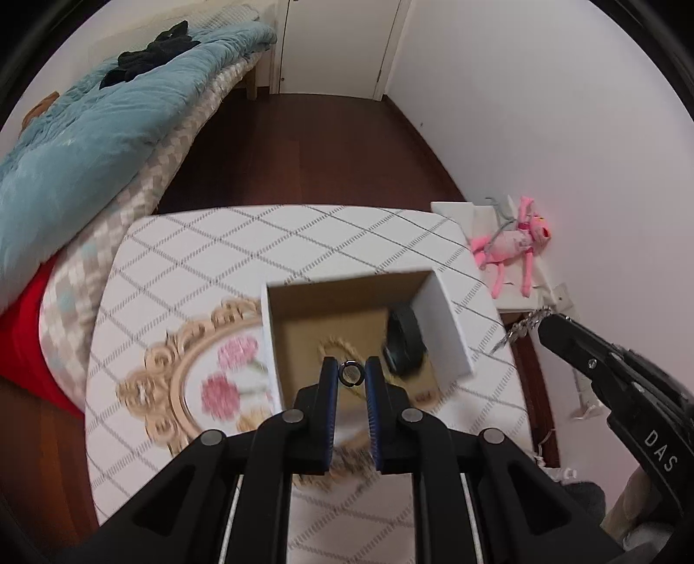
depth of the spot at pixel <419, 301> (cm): 30.0
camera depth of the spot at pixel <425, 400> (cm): 26.2
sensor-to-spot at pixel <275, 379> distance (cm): 18.3
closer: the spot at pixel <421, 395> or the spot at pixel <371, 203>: spot at pixel <421, 395>
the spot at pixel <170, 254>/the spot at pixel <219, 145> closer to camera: spot at pixel <170, 254>
